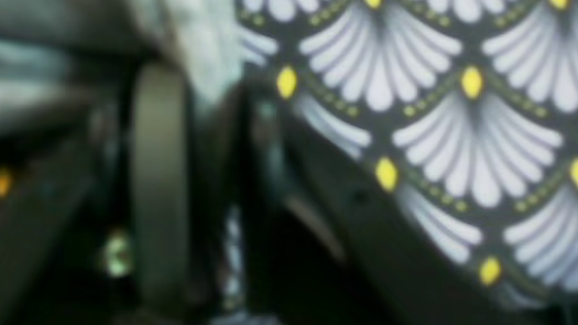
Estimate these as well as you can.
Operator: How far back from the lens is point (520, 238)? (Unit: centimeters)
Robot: It's roughly 12.9 cm from the lens.
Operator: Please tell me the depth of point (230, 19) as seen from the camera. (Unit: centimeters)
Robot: Approximately 11.0 cm.
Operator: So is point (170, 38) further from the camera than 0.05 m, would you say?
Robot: Yes
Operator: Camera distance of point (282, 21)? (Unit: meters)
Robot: Somewhere near 0.129 m.
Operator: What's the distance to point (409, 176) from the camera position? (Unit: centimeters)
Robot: It's about 12.8 cm away.
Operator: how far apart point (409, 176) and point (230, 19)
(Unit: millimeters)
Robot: Around 49 mm, point to point.
